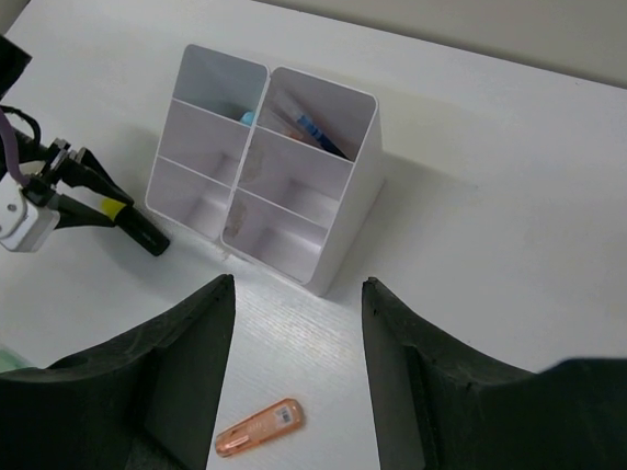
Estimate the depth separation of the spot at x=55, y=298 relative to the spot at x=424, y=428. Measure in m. 0.43 m
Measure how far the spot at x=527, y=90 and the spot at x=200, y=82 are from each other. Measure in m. 0.33 m
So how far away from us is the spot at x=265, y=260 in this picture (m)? 0.44 m
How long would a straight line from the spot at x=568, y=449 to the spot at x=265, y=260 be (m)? 0.41 m
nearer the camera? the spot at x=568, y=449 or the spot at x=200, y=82 the spot at x=568, y=449
